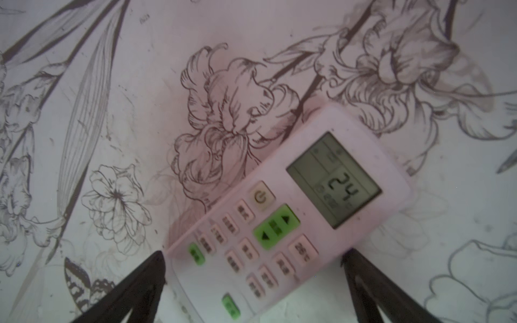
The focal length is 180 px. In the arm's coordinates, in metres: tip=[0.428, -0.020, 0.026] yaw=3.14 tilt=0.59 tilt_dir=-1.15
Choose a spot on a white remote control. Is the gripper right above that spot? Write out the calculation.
White remote control: at (329, 185)
Going straight down, the gripper lands at: (252, 261)
Error right in the image ≈ 0.038 m
Error up in the image ≈ 0.037 m
Image right, in the arm's axes = (cos(yaw), sin(yaw)) = (cos(3.14), sin(3.14)) = (-1.000, 0.002)
Image up, in the arm's axes = (-sin(yaw), cos(yaw)) = (-0.002, -1.000)
Move = error right · image right + error up · image up = 0.038 · (-1.000, 0.002) + 0.037 · (-0.002, -1.000) = (-0.038, -0.037) m
New position = tip + move = (0.428, -0.020) + (-0.038, -0.037) = (0.390, -0.057) m
Length of the move = √((-0.038)² + (-0.037)²) = 0.053 m
Lined up (within 0.02 m)? 0.053 ≥ 0.02, so no
